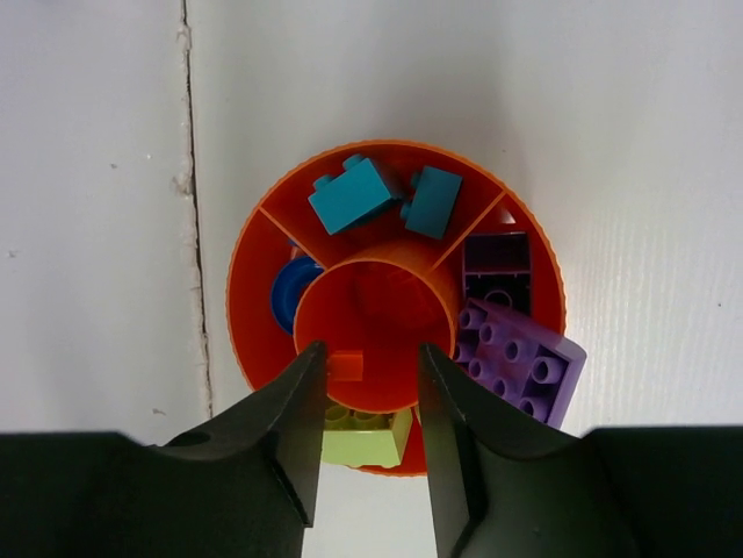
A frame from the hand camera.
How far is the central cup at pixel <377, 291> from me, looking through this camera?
About 25.3 cm.

